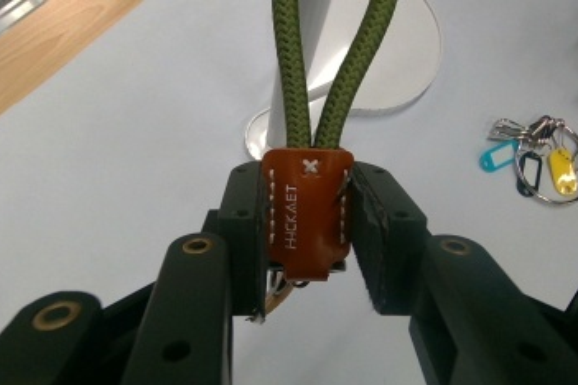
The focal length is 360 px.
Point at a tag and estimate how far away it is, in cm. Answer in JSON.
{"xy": [307, 171], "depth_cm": 9.1}
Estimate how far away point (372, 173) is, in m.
0.095
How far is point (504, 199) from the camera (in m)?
0.350
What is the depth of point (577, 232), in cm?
35.2
